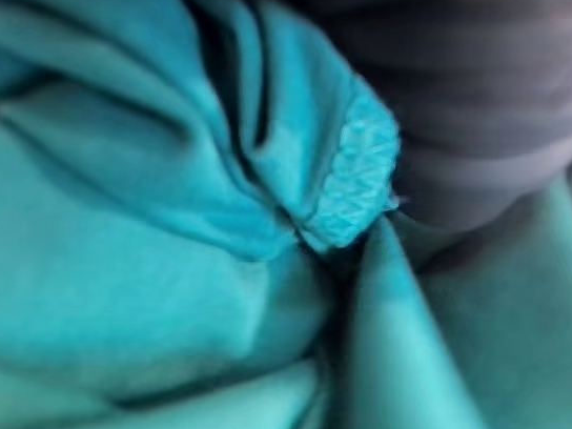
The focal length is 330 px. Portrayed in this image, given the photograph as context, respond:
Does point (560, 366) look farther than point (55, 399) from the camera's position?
Yes

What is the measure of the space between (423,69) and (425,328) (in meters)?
0.058

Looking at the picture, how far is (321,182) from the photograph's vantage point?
6.7 cm

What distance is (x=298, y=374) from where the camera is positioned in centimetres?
7.2

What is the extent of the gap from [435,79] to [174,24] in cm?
5.4

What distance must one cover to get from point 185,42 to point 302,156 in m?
0.031

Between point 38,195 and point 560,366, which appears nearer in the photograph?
point 38,195

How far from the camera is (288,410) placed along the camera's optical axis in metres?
0.068

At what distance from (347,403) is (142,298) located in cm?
5.0

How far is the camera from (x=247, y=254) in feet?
0.229

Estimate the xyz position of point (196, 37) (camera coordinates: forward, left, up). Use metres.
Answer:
(0.067, 0.018, 0.035)

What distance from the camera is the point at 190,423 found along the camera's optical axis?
0.060m

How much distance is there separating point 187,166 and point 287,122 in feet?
0.070

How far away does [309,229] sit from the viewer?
72mm

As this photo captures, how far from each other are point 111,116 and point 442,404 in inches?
3.44

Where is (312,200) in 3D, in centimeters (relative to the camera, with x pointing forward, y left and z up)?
(6.8, -0.6, 0.3)

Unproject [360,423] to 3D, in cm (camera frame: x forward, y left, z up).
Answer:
(6.9, -1.6, -4.5)

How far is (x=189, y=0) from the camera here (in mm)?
68

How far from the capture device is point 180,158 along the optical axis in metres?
0.060

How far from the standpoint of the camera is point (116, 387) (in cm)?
6.3
